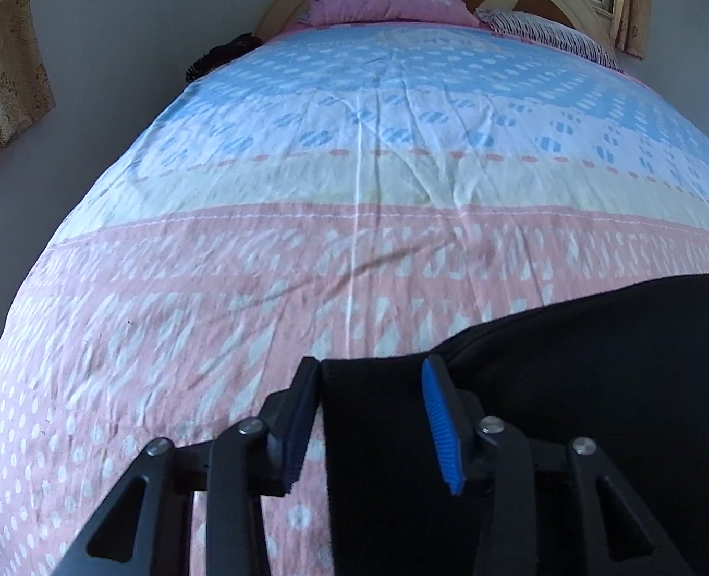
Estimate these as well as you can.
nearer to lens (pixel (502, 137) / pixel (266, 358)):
pixel (266, 358)
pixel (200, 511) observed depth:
3.5 inches
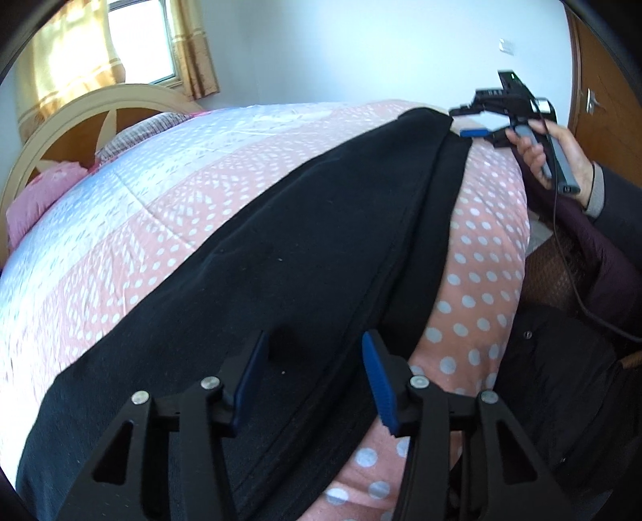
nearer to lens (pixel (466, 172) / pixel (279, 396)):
pixel (279, 396)
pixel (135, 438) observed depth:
1.7 inches
